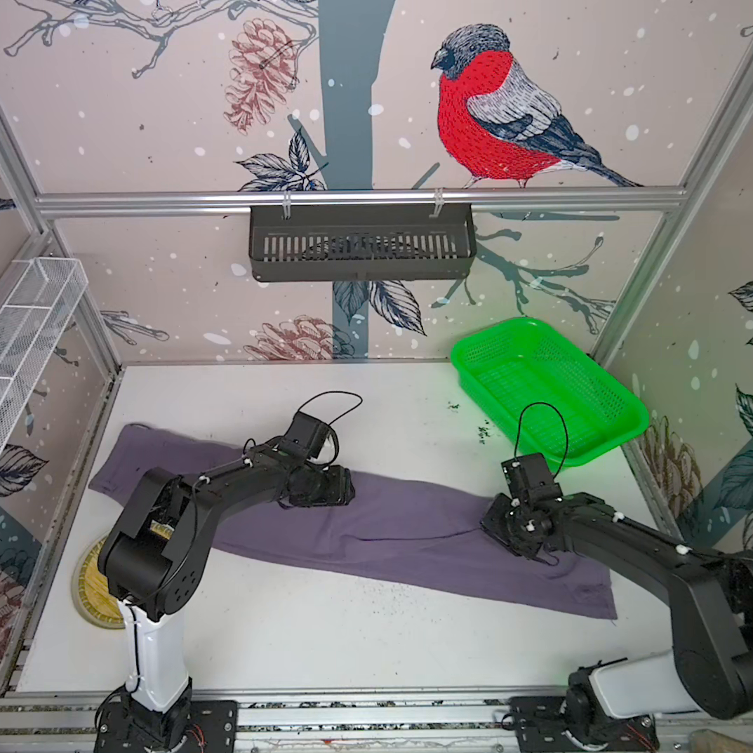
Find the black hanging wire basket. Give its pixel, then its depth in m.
(363, 241), 1.089 m
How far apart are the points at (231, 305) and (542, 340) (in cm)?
72.7
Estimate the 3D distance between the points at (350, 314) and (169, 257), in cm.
42.2
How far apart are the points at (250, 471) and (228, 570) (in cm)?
33.6
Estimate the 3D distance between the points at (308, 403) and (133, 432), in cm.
46.8
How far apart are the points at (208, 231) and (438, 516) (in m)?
0.73
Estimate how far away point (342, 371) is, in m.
1.28
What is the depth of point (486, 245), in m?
1.06
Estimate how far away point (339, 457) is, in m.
0.84
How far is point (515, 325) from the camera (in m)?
1.19
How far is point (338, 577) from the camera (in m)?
0.91
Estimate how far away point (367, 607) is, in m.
0.87
